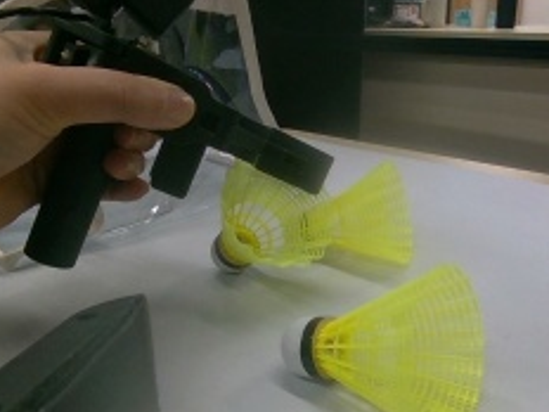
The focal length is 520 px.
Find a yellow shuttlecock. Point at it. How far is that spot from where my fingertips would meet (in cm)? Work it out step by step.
Where the fingertips would meet: at (389, 318), depth ≈ 11.2 cm
Yellow shuttlecock: at (422, 372), depth ≈ 20.7 cm
Forward = object depth - fingertip depth = 20.7 - 11.2 = 9.5 cm
Right of the fingertips ≈ 2.1 cm
Down from the fingertips ≈ 2.9 cm
Total distance = √(forward² + right² + down²) = √(9.5² + 2.1² + 2.9²) = 10.2 cm
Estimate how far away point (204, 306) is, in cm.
28.1
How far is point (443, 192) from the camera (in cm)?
43.3
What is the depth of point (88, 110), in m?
0.196
